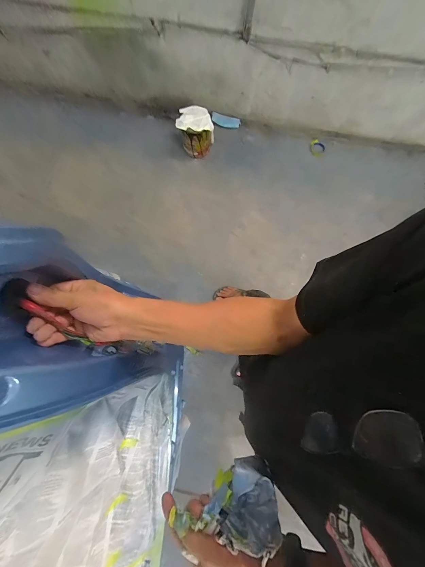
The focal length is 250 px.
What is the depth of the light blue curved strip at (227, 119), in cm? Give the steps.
Edges: (211, 118), (240, 125)
True size ≈ 16.9 cm
Size in the image = √((240 - 211)² + (125 - 118)²) = 30 px
Depth = focal length · true size / size in the image = 250 · 16.9 / 30 = 140.8 cm
